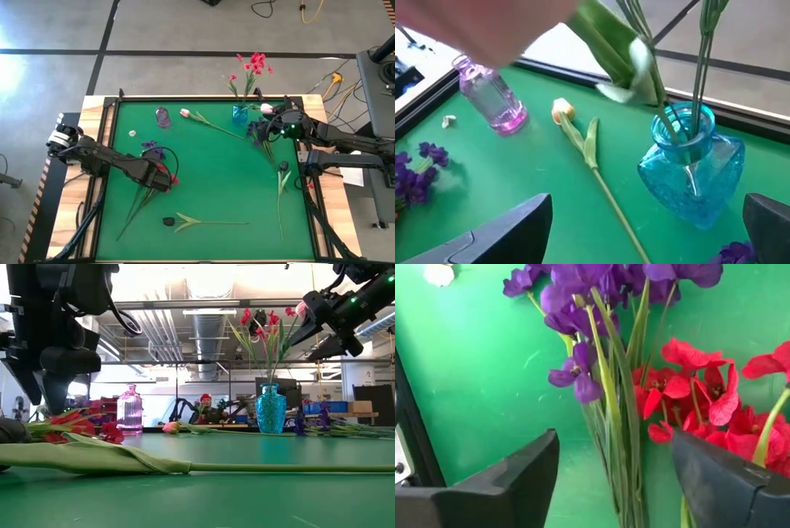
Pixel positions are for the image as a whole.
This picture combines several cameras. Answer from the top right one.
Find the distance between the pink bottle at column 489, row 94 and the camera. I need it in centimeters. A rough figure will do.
Somewhere near 43 centimeters.
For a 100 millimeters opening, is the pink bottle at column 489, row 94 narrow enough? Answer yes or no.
Yes.
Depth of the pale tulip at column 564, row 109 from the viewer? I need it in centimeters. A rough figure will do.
Depth: 43 centimeters.
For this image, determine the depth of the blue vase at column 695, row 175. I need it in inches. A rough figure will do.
Somewhere near 8 inches.
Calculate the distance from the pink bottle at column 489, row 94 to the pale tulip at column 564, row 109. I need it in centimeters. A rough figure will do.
approx 11 centimeters
